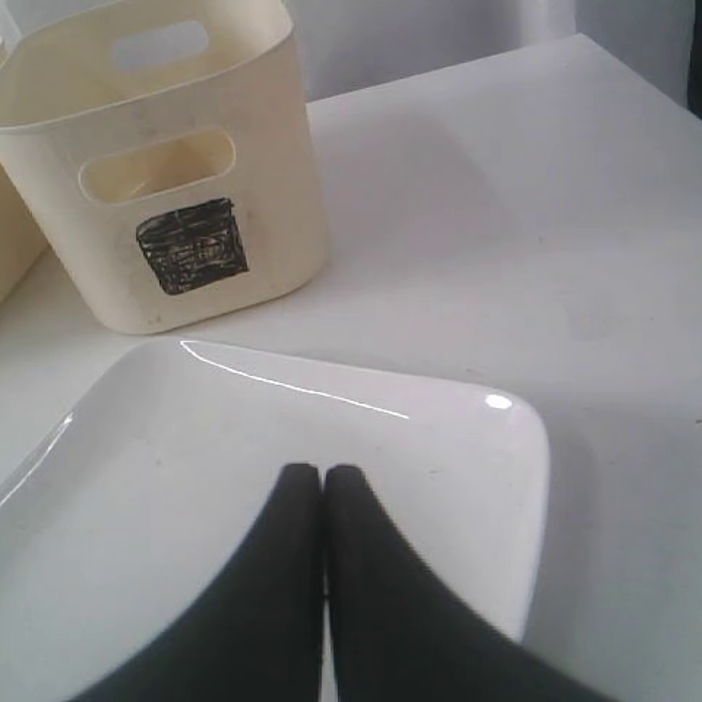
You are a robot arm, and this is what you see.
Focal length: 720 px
Is the plate at (141,468) beyond where the jaws end up after a 10 cm advance along their pointing direction? Yes or no? Yes.
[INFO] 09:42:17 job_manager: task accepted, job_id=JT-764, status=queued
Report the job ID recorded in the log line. The job ID is JT-764.
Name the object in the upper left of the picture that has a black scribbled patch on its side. A cream plastic bin
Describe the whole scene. A glossy white plate with rounded corners sits on a white surface, with dark gripper fingers reaching over it from the bottom of the view. Behind it on the left is a cream plastic bin with cut-out handles and a black scribbled square on its side. Part of another cream object shows at the left edge.
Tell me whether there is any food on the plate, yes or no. No, the plate has no food on it.
